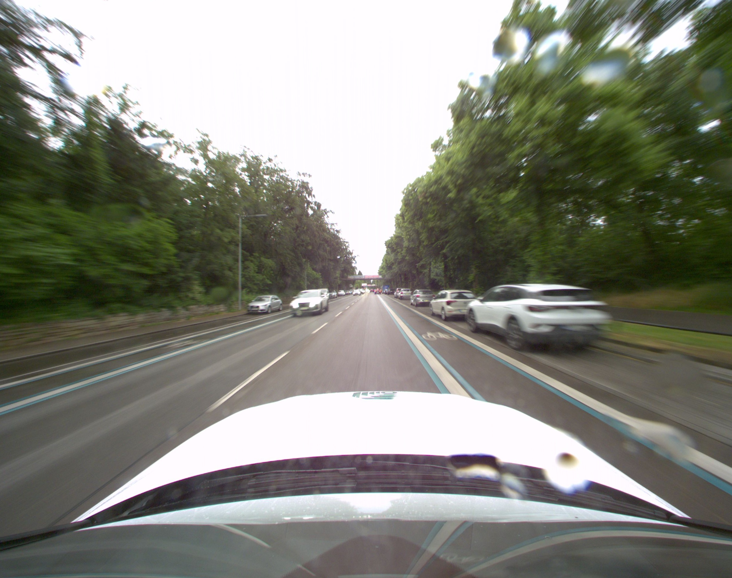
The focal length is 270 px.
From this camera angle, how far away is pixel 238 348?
759cm

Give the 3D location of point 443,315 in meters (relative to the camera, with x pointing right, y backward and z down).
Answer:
(3.43, -13.01, 1.30)

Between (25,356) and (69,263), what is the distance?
339 cm

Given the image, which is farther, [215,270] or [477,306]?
[215,270]

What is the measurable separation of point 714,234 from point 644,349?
44.5 feet

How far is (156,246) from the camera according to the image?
14.1 metres

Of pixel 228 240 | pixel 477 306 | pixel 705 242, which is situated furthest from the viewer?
pixel 228 240

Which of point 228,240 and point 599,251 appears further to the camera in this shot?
point 228,240

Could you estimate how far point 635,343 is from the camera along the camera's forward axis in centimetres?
620

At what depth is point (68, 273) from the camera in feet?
35.8

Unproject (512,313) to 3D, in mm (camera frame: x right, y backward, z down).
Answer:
(3532, -6832, 646)

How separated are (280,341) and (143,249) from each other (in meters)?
10.6

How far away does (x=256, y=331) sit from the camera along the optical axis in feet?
36.3

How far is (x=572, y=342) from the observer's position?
6.90 m

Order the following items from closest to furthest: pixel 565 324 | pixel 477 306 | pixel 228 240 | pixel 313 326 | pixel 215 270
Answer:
pixel 565 324 < pixel 477 306 < pixel 313 326 < pixel 228 240 < pixel 215 270

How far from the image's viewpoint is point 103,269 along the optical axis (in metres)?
12.0

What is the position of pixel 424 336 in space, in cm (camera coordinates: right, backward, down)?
(166, -857, 151)

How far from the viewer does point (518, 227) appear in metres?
21.7

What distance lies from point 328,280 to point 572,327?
59.6m

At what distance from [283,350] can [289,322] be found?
725 cm

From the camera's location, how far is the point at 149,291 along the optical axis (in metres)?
16.5

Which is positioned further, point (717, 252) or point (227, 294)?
point (227, 294)

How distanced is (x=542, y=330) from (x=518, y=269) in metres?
20.6
